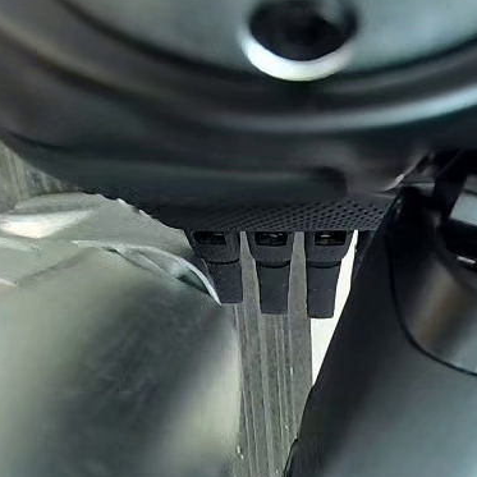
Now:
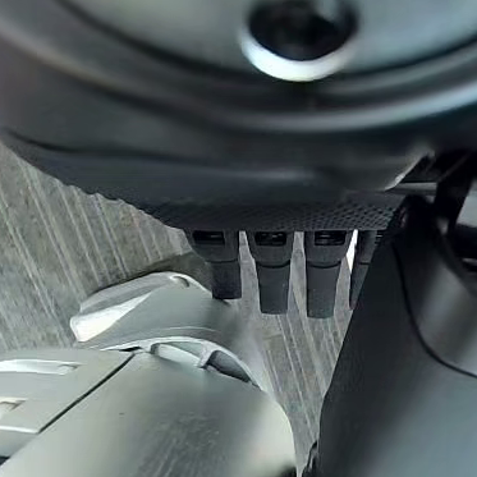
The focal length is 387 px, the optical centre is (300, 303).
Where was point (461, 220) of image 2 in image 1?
on the gripper
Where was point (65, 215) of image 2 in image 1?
hidden
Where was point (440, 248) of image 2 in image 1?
on the gripper
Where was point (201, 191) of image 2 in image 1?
on the gripper
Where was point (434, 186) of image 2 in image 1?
on the gripper
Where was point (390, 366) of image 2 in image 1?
on the gripper
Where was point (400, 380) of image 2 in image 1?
on the gripper
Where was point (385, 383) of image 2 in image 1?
on the gripper
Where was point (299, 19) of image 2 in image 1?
on the gripper
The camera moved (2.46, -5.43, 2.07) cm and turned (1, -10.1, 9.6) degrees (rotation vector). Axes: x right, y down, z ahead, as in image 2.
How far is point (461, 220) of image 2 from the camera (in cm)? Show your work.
In image 1: it moves with the camera, so can't triangulate
Depth: about 5.6 cm
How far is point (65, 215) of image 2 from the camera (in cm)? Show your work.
In image 1: hidden, so can't triangulate
Depth: about 55.1 cm
